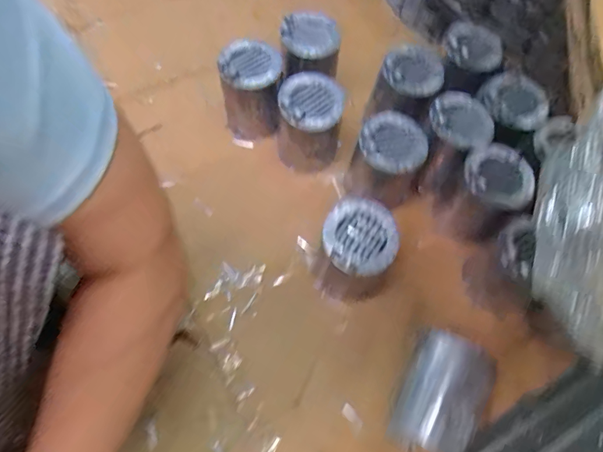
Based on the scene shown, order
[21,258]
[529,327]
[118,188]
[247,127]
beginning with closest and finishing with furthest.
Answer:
1. [21,258]
2. [118,188]
3. [529,327]
4. [247,127]

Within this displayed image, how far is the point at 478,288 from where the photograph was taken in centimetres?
59.3

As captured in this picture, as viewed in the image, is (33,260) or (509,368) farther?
(509,368)

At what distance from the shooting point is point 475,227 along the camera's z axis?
56.9 cm

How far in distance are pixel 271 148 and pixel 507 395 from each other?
47.9cm

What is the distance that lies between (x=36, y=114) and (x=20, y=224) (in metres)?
0.060

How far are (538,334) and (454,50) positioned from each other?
0.412m

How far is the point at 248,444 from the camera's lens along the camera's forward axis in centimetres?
48.9

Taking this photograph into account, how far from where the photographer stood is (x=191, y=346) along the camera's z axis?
1.767ft

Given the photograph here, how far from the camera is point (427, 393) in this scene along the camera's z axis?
474mm

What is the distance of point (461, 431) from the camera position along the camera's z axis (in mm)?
446

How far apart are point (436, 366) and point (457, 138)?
28.3 centimetres

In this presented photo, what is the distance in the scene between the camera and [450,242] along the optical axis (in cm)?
59.9

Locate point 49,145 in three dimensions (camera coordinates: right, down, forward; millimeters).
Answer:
(-126, -40, 215)

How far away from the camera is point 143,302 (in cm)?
29.2

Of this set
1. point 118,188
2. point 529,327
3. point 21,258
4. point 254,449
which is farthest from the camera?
point 529,327

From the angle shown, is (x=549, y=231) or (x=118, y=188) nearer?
(x=549, y=231)

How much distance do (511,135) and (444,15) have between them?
24.83 inches

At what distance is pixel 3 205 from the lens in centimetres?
22.3

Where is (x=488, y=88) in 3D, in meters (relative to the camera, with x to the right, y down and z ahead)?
(0.263, -0.194, 0.608)

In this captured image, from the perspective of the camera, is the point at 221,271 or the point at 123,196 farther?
the point at 221,271

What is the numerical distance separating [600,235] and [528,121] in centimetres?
55.4

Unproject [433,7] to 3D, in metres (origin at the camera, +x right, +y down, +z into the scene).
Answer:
(0.341, -0.566, 1.122)
